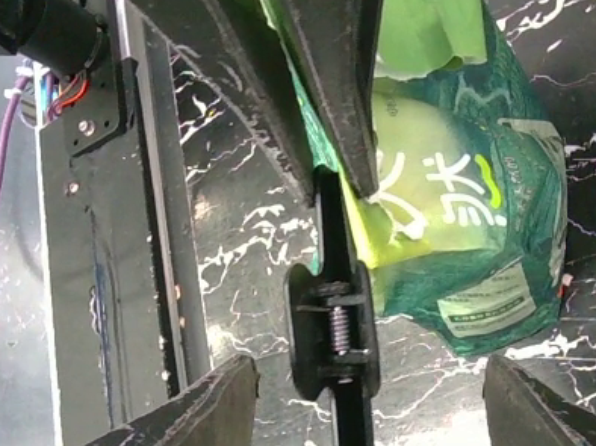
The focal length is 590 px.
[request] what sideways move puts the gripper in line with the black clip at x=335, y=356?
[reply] Roughly 0.4 inches to the left for the black clip at x=335, y=356.
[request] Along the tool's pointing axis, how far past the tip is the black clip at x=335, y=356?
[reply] Approx. 0.5 inches.
